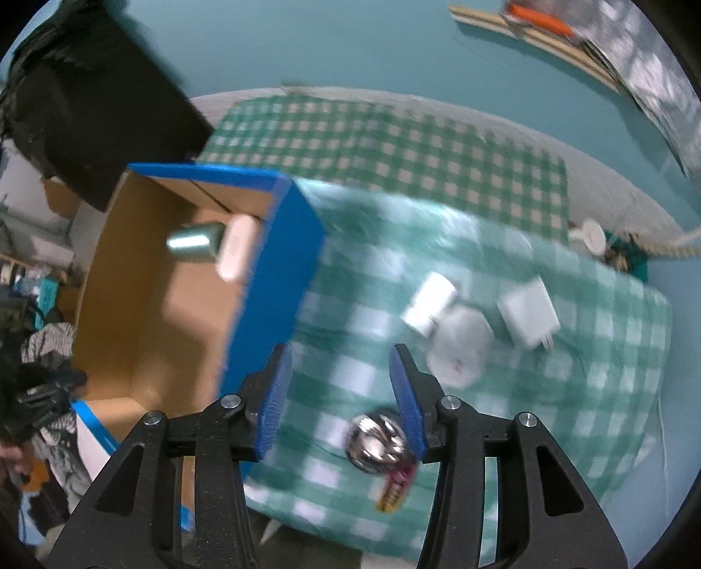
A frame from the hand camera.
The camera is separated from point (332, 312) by 10.2in.
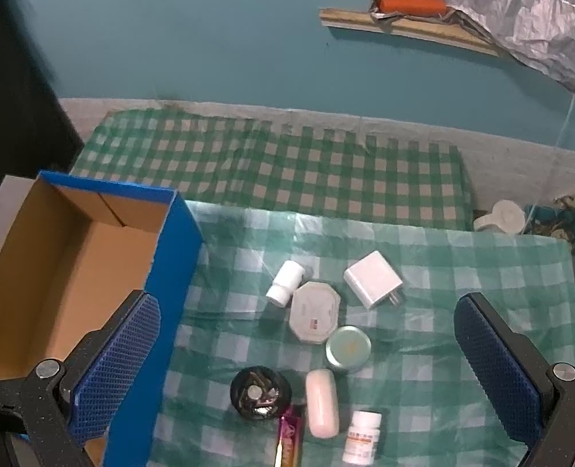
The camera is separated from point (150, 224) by 17.2in.
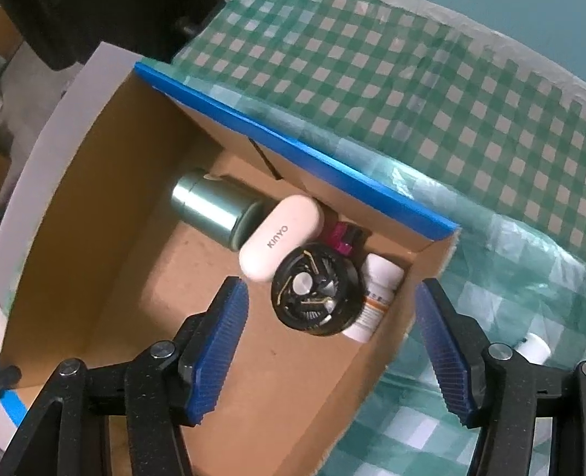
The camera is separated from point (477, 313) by 9.0in.
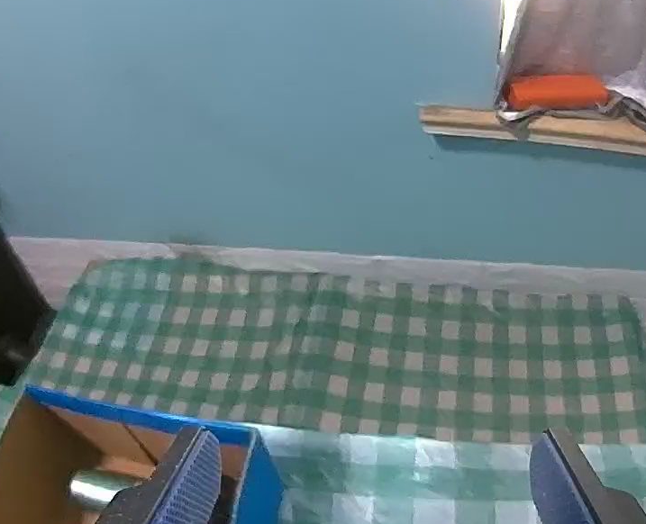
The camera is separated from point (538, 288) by 39.1in.
